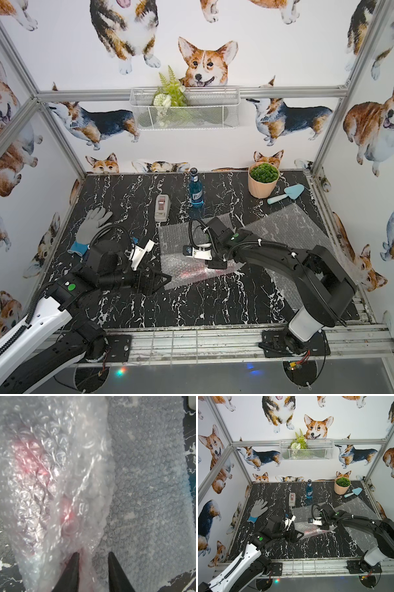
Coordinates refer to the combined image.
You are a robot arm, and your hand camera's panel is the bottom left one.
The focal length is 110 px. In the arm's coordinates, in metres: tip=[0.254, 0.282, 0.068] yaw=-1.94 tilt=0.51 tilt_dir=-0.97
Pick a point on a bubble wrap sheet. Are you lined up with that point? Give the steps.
Bubble wrap sheet: at (145, 481)
Where the gripper would land: (82, 532)
Gap right in the image ≈ 0.100 m
Gap up in the image ≈ 0.068 m
Image right, in the arm's axes = (cos(yaw), sin(yaw)) = (cos(-1.94), sin(-1.94)) = (-0.361, -0.933)
Image up, in the arm's axes = (-sin(yaw), cos(yaw)) = (0.933, -0.361)
Move = gap right · image right + gap up · image up = 0.100 · (-0.361, -0.933) + 0.068 · (0.933, -0.361) = (0.027, -0.118) m
Goal = tip + move = (0.254, 0.282) + (0.027, -0.118) = (0.281, 0.164) m
Distance to move = √(0.027² + (-0.118)²) = 0.121 m
Lined up (within 0.02 m)? 0.121 ≥ 0.02, so no
